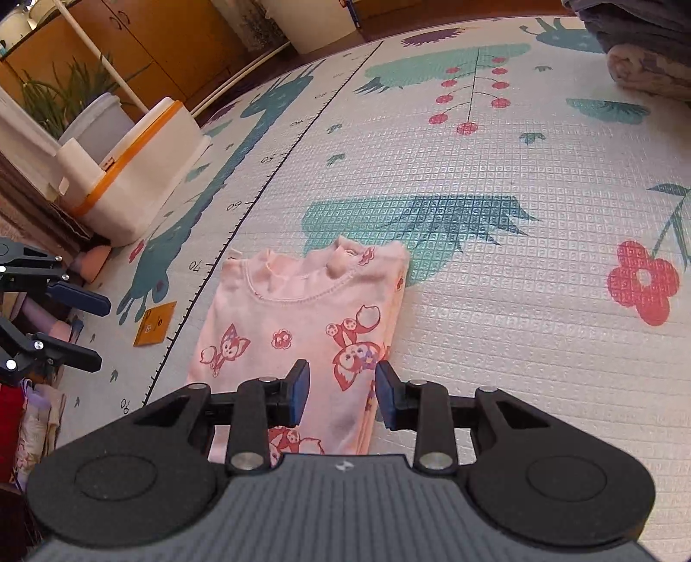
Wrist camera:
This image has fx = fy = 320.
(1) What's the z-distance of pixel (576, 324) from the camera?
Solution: 15.0 cm
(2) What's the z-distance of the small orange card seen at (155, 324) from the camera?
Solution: 37.0 cm
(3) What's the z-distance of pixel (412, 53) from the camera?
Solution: 49.4 cm
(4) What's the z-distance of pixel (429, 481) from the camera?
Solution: 5.0 cm
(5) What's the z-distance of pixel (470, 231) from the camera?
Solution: 22.2 cm
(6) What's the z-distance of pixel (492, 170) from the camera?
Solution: 24.3 cm
